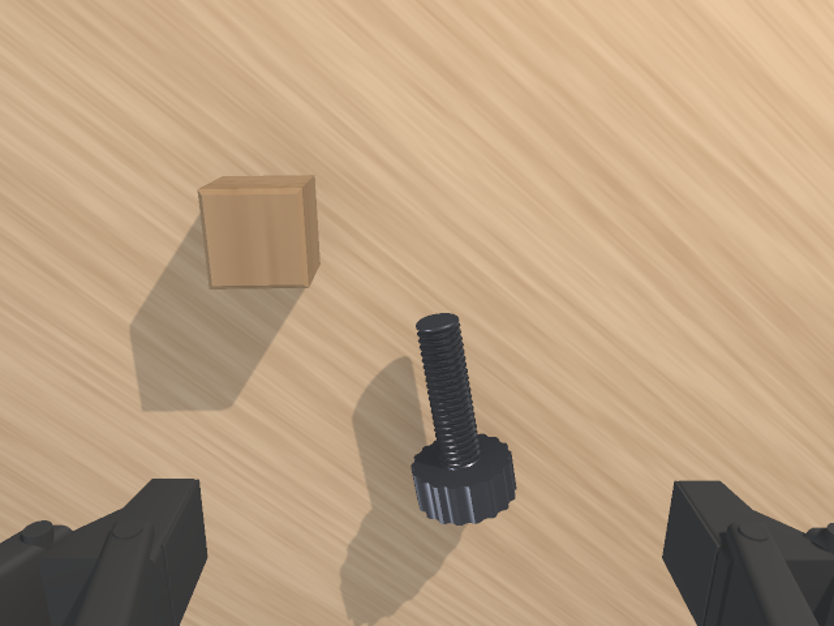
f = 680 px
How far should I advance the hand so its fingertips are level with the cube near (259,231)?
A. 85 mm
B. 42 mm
B
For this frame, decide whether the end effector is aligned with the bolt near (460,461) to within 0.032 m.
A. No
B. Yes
B
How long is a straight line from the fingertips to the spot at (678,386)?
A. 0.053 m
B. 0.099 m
B
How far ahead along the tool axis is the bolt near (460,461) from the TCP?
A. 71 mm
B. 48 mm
B
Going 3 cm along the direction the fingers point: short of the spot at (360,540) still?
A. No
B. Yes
B
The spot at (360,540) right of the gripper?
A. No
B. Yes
A
